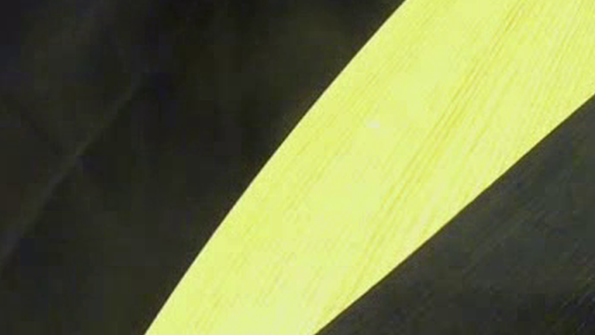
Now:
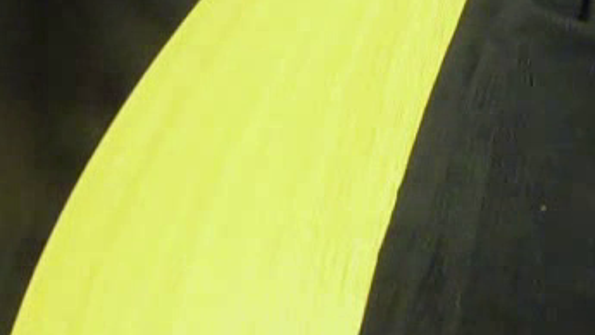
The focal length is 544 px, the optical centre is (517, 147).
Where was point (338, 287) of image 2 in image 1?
out of view
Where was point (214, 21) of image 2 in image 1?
out of view
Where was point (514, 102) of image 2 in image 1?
out of view
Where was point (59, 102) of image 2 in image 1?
out of view
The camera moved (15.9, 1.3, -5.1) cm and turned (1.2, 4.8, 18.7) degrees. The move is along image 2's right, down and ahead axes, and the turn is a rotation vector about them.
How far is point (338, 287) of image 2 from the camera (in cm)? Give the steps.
In image 1: out of view, so can't triangulate
Depth by eye: about 18.0 cm
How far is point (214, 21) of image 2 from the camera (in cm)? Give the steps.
In image 1: out of view, so can't triangulate
Depth by eye: about 34.6 cm
